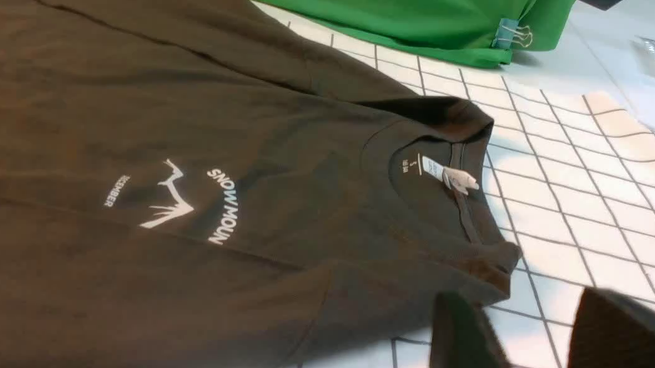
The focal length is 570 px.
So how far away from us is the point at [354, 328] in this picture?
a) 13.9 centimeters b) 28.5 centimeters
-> b)
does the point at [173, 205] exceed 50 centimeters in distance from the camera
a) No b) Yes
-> a)
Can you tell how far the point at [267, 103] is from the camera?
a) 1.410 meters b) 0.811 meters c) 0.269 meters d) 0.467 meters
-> d)
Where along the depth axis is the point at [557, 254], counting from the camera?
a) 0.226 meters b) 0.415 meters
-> b)
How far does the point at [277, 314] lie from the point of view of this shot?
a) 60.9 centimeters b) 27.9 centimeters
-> b)
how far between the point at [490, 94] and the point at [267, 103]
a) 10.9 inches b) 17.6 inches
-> a)
